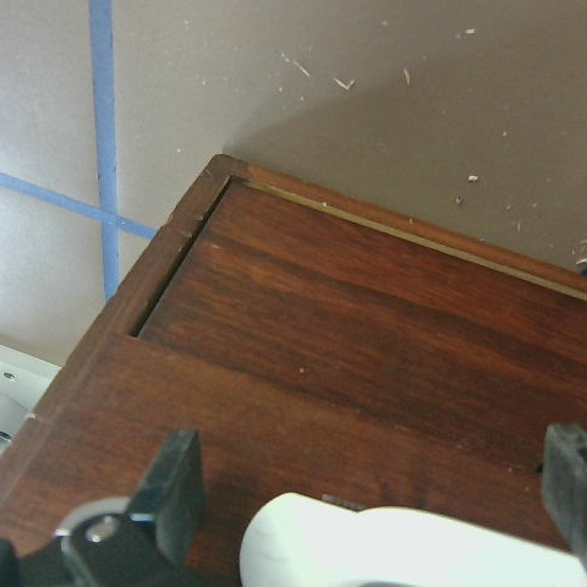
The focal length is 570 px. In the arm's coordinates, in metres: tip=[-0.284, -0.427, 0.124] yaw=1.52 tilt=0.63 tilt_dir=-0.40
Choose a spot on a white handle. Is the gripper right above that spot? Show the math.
White handle: pixel (394, 544)
Where the gripper would land: (432, 172)
Gap right in the picture ≈ 0.012 m, ignoring height (the point only appears left of the landing spot because of the viewpoint)
Gap up in the picture ≈ -0.033 m
Picture right, in the arm's axes = (cos(yaw), sin(yaw)) = (cos(1.52), sin(1.52)) = (0.051, 0.999)
Picture up, in the arm's axes = (-sin(yaw), cos(yaw)) = (-0.999, 0.051)
Move = gap right × picture right + gap up × picture up = 0.012 × (0.051, 0.999) + (-0.033) × (-0.999, 0.051) = (0.034, 0.010) m
New position = tip + move = (-0.284, -0.427) + (0.034, 0.010) = (-0.250, -0.417) m
Length of the move = √(0.034² + 0.010²) = 0.035 m
Lined up (within 0.02 m)? 0.035 ≥ 0.02, so no
